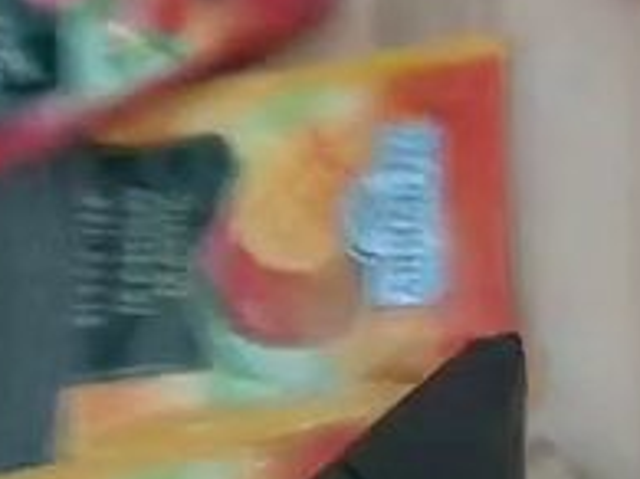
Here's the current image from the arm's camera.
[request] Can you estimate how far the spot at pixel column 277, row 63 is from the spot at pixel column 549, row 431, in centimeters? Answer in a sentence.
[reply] Taking depth into account, the spot at pixel column 549, row 431 and the spot at pixel column 277, row 63 are 9 centimeters apart.
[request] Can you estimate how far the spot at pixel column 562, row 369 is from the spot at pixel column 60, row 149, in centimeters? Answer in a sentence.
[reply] Taking depth into account, the spot at pixel column 60, row 149 and the spot at pixel column 562, row 369 are 11 centimeters apart.
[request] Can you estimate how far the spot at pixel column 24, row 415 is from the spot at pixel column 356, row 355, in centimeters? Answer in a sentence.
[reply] Taking depth into account, the spot at pixel column 356, row 355 and the spot at pixel column 24, row 415 are 6 centimeters apart.
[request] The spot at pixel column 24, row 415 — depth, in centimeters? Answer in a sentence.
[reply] In this image, the depth of the spot at pixel column 24, row 415 is roughly 20 centimeters.
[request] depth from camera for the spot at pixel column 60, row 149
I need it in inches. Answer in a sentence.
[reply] Measured from the camera, the spot at pixel column 60, row 149 is 8 inches away.
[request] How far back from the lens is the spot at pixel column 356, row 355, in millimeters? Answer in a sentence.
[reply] The z-distance from the camera to the spot at pixel column 356, row 355 is 171 millimeters.
